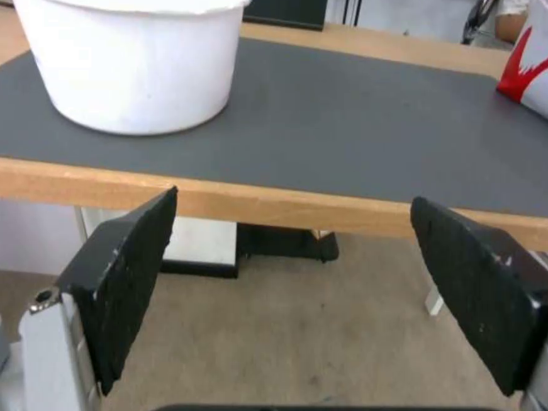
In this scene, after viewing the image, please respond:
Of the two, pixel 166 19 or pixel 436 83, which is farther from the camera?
pixel 436 83

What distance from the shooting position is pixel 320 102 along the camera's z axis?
416mm

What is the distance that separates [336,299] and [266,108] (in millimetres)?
986

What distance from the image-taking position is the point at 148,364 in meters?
0.98

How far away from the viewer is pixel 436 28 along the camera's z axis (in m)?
3.10

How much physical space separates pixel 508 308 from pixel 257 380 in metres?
1.01

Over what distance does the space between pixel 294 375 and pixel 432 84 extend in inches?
31.05

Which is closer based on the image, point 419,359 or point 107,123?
point 107,123

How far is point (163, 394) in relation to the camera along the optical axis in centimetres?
93.1

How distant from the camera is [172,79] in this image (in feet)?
0.90

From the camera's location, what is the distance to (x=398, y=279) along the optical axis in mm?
1382

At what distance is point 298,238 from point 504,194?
1127 millimetres

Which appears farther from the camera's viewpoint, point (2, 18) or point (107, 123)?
point (2, 18)

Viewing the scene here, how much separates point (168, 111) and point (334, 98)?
236mm

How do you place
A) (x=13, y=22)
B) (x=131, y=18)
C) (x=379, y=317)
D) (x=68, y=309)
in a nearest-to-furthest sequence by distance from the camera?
(x=68, y=309) < (x=131, y=18) < (x=13, y=22) < (x=379, y=317)

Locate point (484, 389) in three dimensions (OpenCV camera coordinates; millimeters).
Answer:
(747, 492, 1083)

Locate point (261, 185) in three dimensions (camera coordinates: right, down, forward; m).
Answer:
(-0.011, -0.014, 0.274)

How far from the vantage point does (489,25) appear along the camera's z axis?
192.3cm

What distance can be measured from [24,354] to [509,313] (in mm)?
114

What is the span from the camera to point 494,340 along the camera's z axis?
81mm

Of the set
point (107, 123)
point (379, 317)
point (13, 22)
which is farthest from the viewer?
point (379, 317)

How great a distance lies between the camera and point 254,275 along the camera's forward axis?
1281 mm

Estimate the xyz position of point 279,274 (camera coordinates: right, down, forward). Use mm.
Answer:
(24, 220, 1309)
